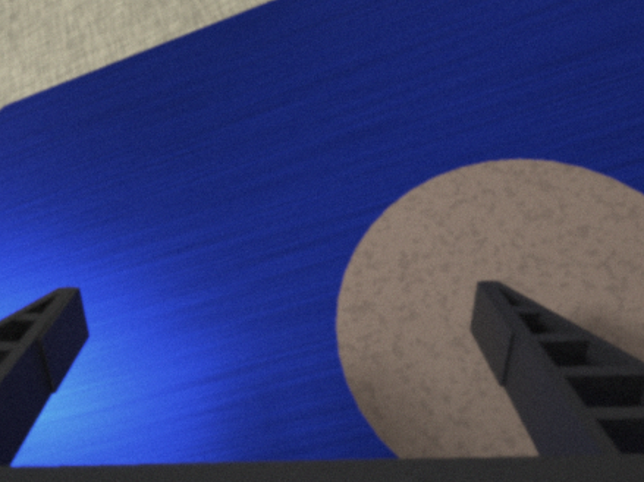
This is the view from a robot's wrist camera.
Has the point at [495, 260] got more than 7.2 centimeters of space between it and the camera?
(A) No (B) Yes
-> (B) Yes
The point at [509, 230] and the point at [442, 117]: which of them is farther from the lens?
(A) the point at [509, 230] (B) the point at [442, 117]
-> (B) the point at [442, 117]
How far from the camera would you say the coaster @ [521, 243] is?
(A) 2.9 centimeters (B) 29.5 centimeters (C) 13.6 centimeters (D) 6.3 centimeters
-> (C) 13.6 centimeters
What is the distance between the camera and the point at [3, 312]?
(A) 17.7 centimeters (B) 35.0 centimeters
-> (A) 17.7 centimeters
Need depth of the point at [128, 261] from the camera.
(A) 17.2 centimeters (B) 35.3 centimeters (C) 148.0 centimeters (D) 72.3 centimeters
-> (A) 17.2 centimeters
How far is the point at [509, 230] away from the coaster @ [521, 243]?
-> 0.5 centimeters
What depth would a depth sensor at the camera report for the point at [492, 31]?
(A) 11.1 centimeters (B) 17.3 centimeters
-> (B) 17.3 centimeters
Camera-to-point at [93, 309] range?
(A) 33.9 centimeters (B) 16.8 centimeters
-> (B) 16.8 centimeters
